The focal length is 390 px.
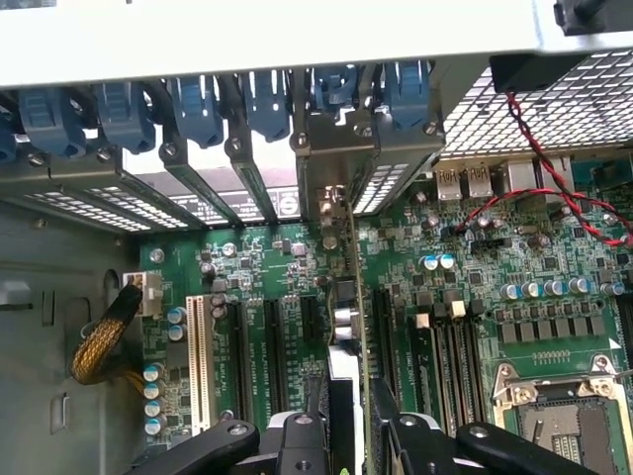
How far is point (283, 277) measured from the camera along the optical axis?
225 mm

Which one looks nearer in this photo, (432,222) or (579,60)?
(579,60)

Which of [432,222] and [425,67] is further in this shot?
[432,222]

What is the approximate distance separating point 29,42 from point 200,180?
2.64 inches

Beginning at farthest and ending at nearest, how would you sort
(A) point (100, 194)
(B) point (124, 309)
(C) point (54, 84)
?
(B) point (124, 309)
(A) point (100, 194)
(C) point (54, 84)

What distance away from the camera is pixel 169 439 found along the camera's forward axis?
210 millimetres

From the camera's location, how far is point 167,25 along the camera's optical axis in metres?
0.080

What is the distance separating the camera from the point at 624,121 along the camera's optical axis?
0.172 m

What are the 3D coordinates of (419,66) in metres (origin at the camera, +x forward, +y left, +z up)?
(0.108, -0.029, 0.049)

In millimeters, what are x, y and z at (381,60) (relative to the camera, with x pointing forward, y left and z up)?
(82, -14, 38)

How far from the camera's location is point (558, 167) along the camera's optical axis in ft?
0.674

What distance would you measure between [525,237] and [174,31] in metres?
0.219

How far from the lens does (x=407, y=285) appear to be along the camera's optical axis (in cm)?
22.5

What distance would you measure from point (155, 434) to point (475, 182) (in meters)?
0.224

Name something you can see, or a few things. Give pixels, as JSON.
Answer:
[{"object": "thin green gpu", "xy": [345, 328]}]

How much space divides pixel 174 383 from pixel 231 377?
3.1 cm

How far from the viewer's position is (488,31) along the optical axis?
0.267 ft

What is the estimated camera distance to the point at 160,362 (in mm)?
215
